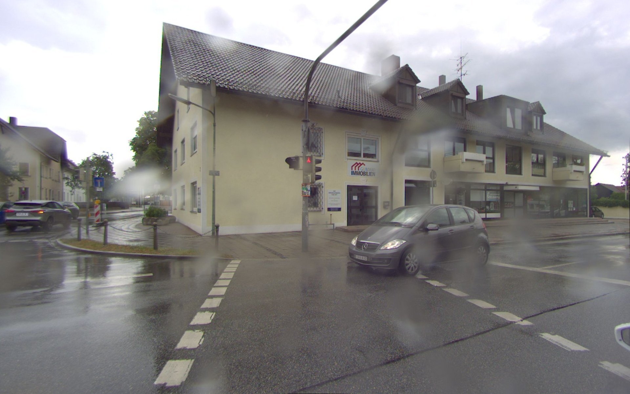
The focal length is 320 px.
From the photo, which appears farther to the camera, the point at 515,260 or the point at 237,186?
the point at 237,186

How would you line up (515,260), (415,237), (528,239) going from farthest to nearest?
(528,239) > (515,260) > (415,237)

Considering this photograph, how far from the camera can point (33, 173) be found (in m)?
45.7

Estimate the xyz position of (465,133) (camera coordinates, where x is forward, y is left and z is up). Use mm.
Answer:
(22322, -10195, 4396)

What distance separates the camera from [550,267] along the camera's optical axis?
25.4 feet

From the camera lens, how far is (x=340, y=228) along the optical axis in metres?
17.0

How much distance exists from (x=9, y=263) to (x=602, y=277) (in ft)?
76.7

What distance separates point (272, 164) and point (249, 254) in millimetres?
4202

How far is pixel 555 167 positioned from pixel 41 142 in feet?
229

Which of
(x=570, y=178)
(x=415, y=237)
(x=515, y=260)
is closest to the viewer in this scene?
(x=415, y=237)

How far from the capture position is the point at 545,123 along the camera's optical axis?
109 feet

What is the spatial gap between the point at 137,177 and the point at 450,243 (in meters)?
28.3

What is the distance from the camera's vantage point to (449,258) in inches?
303

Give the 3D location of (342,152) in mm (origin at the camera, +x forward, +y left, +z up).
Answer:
(17376, -1351, 2415)

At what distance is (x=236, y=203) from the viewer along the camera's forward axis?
14.6m

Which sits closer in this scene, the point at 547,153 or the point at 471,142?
the point at 471,142

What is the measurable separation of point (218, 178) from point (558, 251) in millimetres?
13101

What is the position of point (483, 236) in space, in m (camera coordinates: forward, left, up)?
(8.41, -4.33, -0.92)

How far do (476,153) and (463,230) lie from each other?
14674 millimetres

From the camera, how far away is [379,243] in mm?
7628

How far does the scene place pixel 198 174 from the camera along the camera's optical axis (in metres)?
14.2

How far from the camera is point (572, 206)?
31618 millimetres
